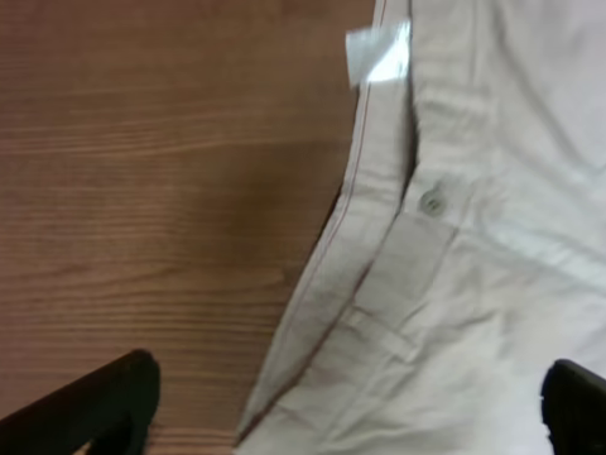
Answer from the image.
With x increasing rightward, is the step dx from the button @ (428, 200) to the image centre positive?
Answer:
No
Suppose the image is a map with north at the top. Is the small white label @ (378, 54) north of the button @ (428, 200)?
Answer:
Yes
